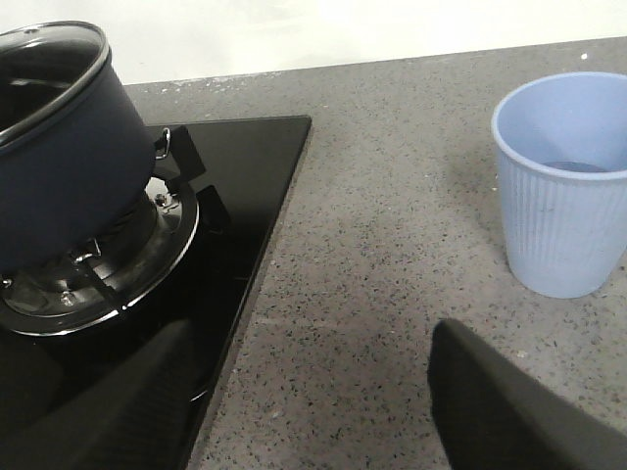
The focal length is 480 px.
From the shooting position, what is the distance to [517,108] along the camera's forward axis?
26.0 cm

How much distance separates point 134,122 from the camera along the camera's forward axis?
332 millimetres

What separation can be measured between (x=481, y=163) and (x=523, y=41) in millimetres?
177

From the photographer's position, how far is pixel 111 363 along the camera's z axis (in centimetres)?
31.6

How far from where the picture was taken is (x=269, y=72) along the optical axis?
553 mm

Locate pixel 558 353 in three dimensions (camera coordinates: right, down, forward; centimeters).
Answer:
(13.4, 7.0, 26.3)

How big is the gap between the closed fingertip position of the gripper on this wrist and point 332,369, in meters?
0.18

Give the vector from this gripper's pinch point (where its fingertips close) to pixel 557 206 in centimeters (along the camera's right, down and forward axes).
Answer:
(11.0, -4.0, 10.6)

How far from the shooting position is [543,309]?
282 millimetres

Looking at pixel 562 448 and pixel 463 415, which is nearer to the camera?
pixel 562 448

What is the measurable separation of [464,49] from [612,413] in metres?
0.37

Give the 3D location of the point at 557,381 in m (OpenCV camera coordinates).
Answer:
(0.129, 0.082, 0.254)

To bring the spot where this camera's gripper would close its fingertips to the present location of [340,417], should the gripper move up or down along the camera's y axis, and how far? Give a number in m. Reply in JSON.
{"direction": "down", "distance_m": 0.074}

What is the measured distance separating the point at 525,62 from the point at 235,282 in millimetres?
342

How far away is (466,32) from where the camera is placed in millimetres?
479

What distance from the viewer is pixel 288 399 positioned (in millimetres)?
279

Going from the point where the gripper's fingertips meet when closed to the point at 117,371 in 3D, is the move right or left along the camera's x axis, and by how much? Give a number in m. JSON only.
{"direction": "left", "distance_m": 0.038}

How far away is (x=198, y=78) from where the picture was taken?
0.58 meters

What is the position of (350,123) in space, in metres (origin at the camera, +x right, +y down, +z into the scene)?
(0.037, -0.094, 0.455)

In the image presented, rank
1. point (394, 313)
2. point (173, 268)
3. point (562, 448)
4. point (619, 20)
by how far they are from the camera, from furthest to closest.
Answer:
point (619, 20) → point (173, 268) → point (394, 313) → point (562, 448)

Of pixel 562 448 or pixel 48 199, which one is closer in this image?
pixel 562 448

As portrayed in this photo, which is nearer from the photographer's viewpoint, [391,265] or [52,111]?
[52,111]

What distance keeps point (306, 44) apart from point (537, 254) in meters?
0.36

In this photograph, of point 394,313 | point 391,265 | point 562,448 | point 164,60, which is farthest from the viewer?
point 164,60

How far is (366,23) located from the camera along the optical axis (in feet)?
1.61

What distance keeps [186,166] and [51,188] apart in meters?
0.14

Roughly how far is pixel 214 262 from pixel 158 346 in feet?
0.87
